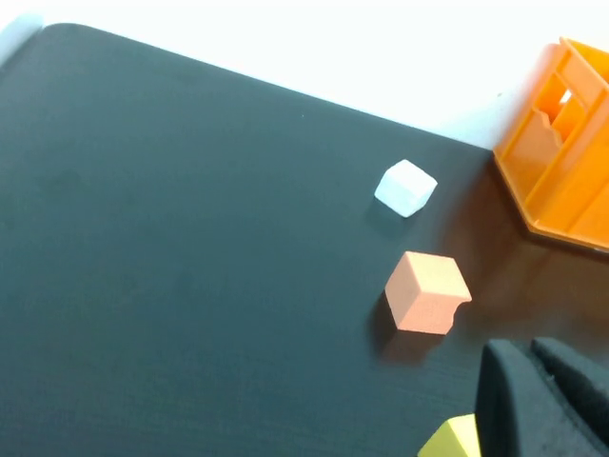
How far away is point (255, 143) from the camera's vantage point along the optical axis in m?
0.504

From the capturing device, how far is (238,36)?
0.578 m

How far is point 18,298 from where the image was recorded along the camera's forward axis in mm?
306

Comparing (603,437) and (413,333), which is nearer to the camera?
(603,437)

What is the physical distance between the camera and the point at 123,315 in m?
0.319

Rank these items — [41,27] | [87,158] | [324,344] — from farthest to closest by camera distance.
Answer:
[41,27]
[87,158]
[324,344]

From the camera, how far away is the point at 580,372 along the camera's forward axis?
0.315 ft

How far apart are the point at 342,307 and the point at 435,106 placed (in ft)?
1.068

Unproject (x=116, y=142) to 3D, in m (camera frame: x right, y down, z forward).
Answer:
(-0.141, -0.072, 0.440)

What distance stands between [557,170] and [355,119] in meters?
0.202

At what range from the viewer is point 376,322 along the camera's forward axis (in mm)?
378

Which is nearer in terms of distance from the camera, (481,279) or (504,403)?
(504,403)

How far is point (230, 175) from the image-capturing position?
45.4 cm

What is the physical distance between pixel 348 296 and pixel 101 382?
0.170m

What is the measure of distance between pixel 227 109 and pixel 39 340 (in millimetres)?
304

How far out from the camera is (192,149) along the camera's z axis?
0.466 m

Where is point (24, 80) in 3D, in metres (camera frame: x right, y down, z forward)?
(-0.222, -0.126, 0.466)

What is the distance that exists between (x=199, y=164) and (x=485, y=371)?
376 millimetres

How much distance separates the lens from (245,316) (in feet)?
1.133

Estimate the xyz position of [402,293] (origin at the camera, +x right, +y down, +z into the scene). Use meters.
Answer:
(0.067, 0.037, 0.379)

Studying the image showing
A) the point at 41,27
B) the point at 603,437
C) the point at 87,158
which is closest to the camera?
the point at 603,437

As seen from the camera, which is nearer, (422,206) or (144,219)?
(144,219)

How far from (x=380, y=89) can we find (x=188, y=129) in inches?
8.88
